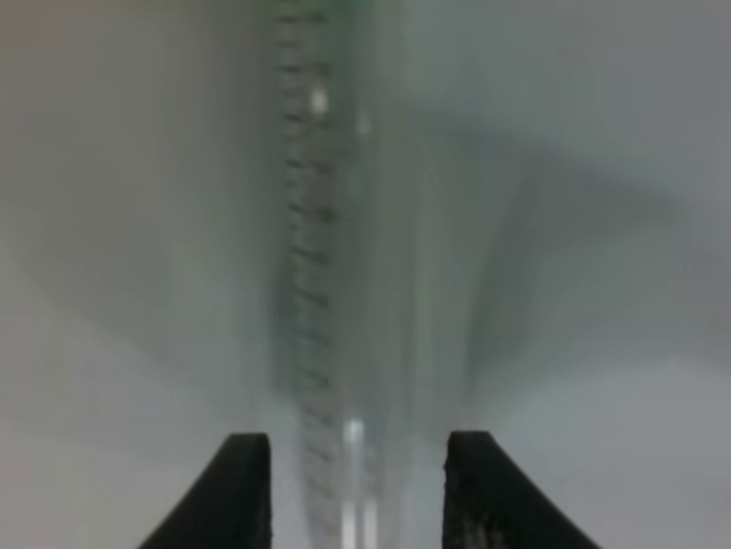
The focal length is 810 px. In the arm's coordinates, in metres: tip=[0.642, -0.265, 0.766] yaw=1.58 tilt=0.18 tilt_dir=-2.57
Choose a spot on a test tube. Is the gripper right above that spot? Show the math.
Test tube: pixel (350, 230)
Where the gripper would land: (352, 434)
Offset right in the picture ≈ -0.001 m
Offset up in the picture ≈ 0.035 m
Picture right, in the arm's axes = (cos(yaw), sin(yaw)) = (cos(1.58), sin(1.58)) = (-0.009, 1.000)
Picture up, in the arm's axes = (-sin(yaw), cos(yaw)) = (-1.000, -0.009)
Move = offset right * picture right + offset up * picture up = -0.001 * (-0.009, 1.000) + 0.035 * (-1.000, -0.009) = (-0.035, -0.001) m
New position = tip + move = (0.642, -0.265) + (-0.035, -0.001) = (0.607, -0.266) m
Length of the move = sqrt((-0.035)^2 + (-0.001)^2) = 0.035 m
Lined up (within 0.02 m)? 0.035 >= 0.02, so no
